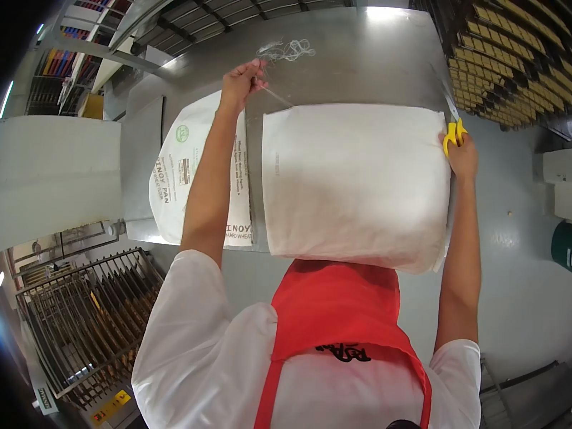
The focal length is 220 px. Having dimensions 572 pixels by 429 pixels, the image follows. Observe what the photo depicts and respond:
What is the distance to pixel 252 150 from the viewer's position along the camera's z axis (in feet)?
1.829

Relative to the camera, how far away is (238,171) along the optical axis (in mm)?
578

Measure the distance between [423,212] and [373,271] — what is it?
0.289m

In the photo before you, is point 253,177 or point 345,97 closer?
point 345,97

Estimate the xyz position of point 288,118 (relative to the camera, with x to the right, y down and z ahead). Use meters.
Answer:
(0.001, -0.209, 0.444)

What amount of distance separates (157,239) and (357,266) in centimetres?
74.3

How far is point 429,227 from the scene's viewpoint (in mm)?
427

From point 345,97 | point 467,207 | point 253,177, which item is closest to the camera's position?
point 467,207

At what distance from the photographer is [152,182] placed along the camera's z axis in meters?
0.682

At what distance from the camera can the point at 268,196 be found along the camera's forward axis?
53.2cm

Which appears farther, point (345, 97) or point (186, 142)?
point (186, 142)

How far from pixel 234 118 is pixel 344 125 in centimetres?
22.6

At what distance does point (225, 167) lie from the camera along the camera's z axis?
0.377m

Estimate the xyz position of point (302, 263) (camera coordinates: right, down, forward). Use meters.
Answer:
(0.050, 0.152, 0.668)

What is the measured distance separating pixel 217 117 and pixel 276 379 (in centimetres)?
40.8

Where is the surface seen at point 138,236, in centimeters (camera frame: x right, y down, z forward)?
(-65.6, 8.3, 80.2)

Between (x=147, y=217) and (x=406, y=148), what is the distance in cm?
88.5

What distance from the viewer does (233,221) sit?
1.978 feet

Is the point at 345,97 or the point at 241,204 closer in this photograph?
the point at 345,97

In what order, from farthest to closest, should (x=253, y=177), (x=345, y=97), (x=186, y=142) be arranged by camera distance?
(x=186, y=142)
(x=253, y=177)
(x=345, y=97)

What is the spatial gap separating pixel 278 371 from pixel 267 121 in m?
0.488

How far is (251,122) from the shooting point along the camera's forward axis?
1.799ft

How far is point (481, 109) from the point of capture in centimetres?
82.3
